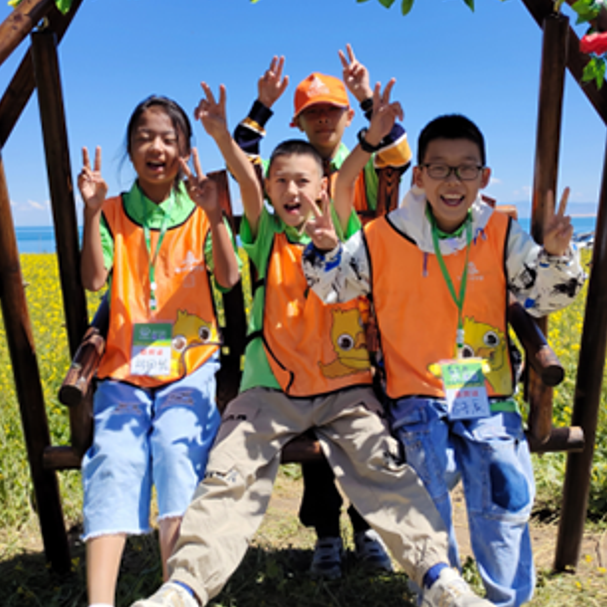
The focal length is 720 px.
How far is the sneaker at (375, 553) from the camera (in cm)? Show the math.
Edges: (362, 531), (381, 572)
Real size parallel to the image plane ≈ 21.4 cm
Size in the image = √((381 − 362)² + (572 − 531)²) = 45 px
Distance from the camera = focal length × real size ÷ size in the image = 720 × 21.4 ÷ 45 = 342.4 cm
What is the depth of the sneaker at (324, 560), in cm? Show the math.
Edges: (328, 536), (328, 579)
Real size parallel to the image plane ≈ 19.1 cm
Size in the image = 579 − 536 = 43 px
Distance from the camera = focal length × real size ÷ size in the image = 720 × 19.1 ÷ 43 = 319.8 cm
